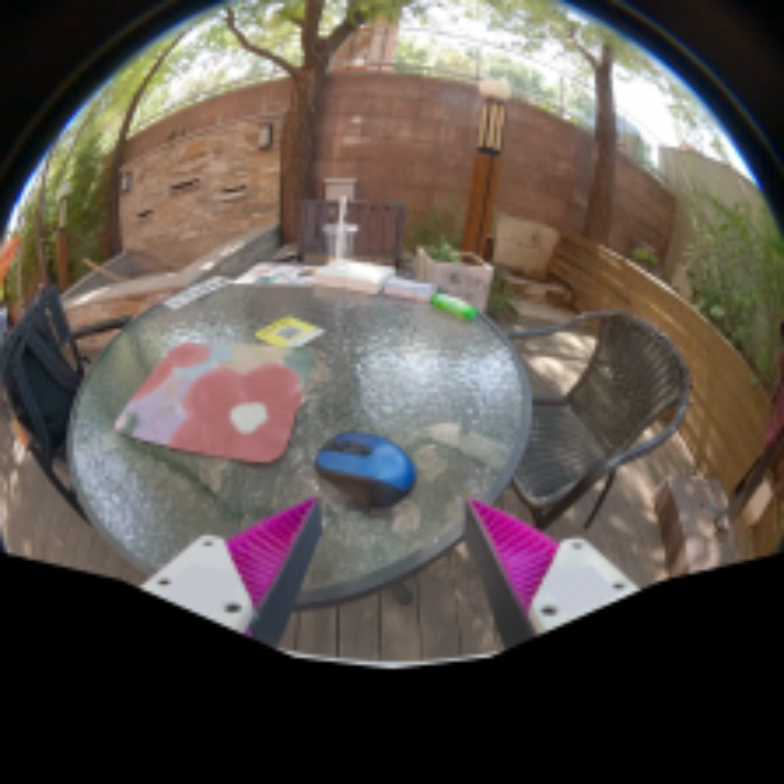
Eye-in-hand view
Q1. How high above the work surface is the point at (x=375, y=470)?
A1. 1.1 inches

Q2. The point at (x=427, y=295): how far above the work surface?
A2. 0.6 inches

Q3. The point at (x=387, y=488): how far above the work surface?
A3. 0.8 inches

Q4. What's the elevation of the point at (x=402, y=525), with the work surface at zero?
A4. 0.0 inches

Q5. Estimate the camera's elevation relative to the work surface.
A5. 9.5 inches

